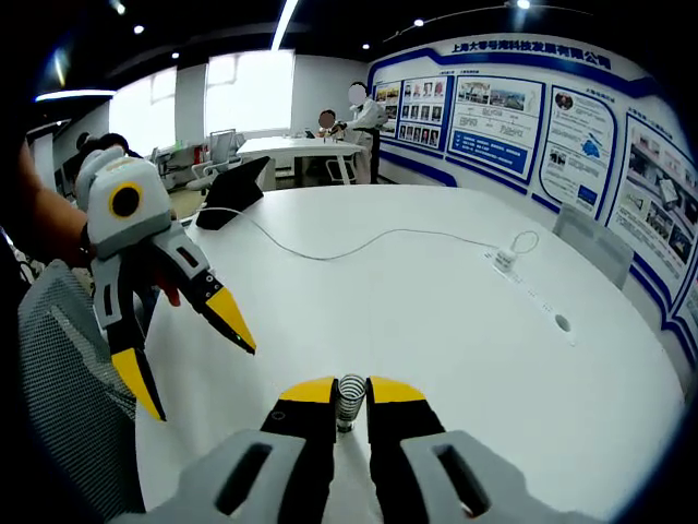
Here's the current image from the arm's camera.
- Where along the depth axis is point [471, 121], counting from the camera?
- Approximately 1.93 m
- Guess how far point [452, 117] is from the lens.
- Approximately 2.17 m
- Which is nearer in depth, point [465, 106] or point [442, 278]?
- Point [442, 278]
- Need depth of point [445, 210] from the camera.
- Approximately 0.63 m
